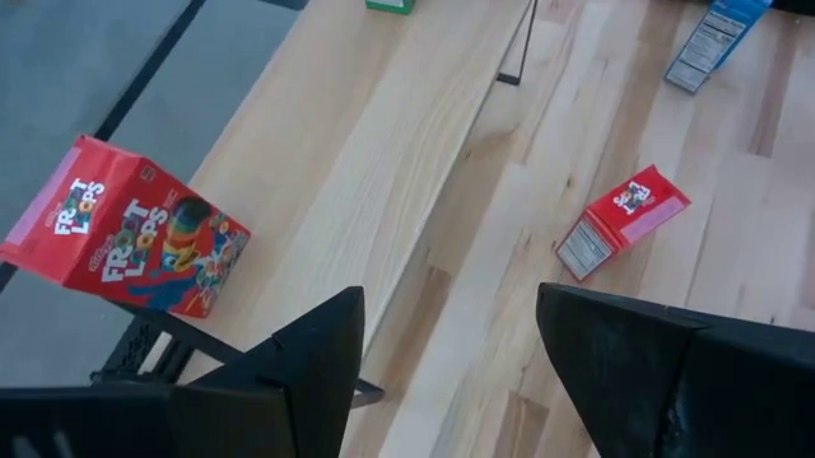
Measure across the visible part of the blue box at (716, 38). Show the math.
Real size ~ 4.3 cm
Endpoints: (699, 24), (731, 51)
Size in the image = sqrt((731 - 699)**2 + (51 - 24)**2) = 42 px
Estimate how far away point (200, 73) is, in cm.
167.7
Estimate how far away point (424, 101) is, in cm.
34.7
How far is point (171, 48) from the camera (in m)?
1.732
